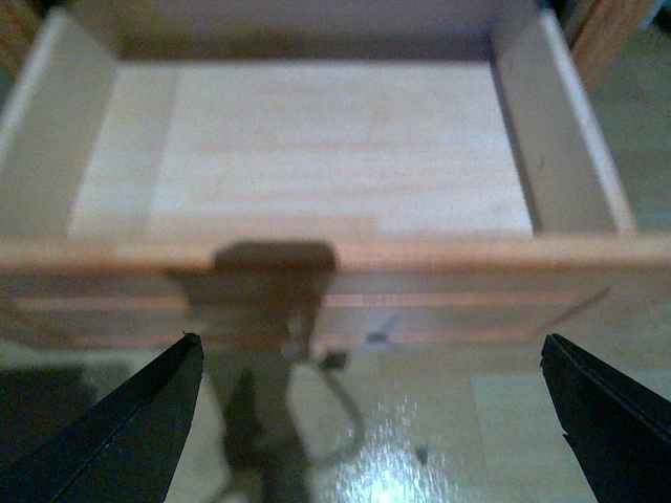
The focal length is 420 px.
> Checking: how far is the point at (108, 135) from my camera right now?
Approx. 0.366 m.
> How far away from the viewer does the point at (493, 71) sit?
Approx. 0.391 m.
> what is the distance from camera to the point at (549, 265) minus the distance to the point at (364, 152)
Approx. -0.172 m.
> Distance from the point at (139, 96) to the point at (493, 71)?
Approx. 0.329 m.
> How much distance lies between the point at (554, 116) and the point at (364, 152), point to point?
Approx. 0.148 m.
